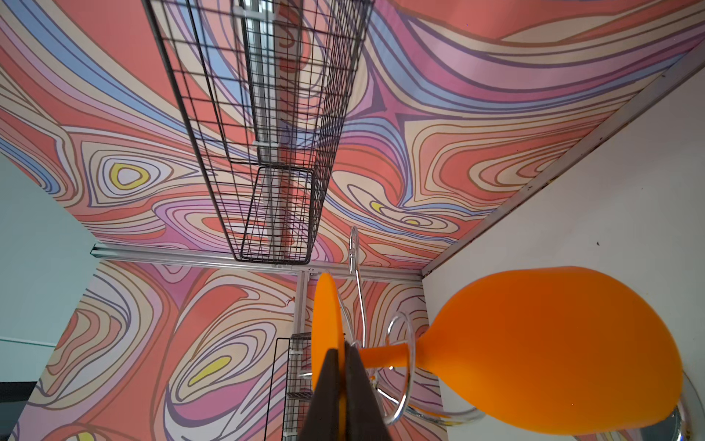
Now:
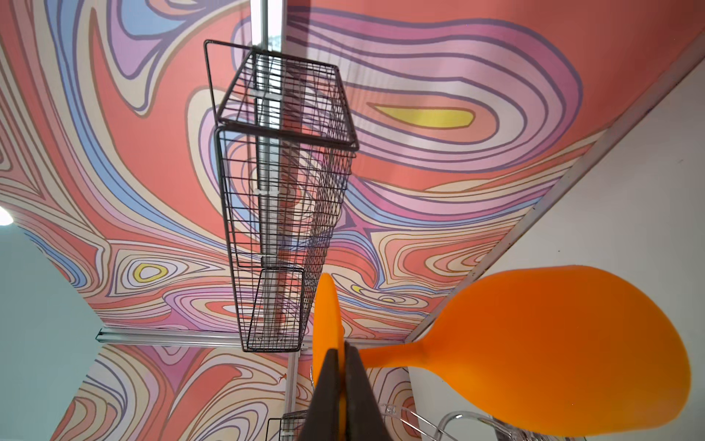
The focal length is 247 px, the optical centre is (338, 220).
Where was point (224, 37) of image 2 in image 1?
out of view
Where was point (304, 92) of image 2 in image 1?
out of view
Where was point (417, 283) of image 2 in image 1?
[451, 201]
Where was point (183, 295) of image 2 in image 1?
[174, 207]
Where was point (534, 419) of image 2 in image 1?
moved
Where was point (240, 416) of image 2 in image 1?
[247, 335]
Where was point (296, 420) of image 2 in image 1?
[305, 340]
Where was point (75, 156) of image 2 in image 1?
out of view
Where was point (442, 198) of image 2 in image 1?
[522, 57]
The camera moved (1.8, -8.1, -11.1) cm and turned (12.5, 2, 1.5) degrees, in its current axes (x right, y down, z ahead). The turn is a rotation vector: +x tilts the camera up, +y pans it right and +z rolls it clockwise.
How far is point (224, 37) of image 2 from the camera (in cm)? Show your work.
In image 1: out of view, so can't triangulate
Depth: about 27.9 cm
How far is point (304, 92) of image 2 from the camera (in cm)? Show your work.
In image 1: out of view, so can't triangulate
Depth: about 31.0 cm
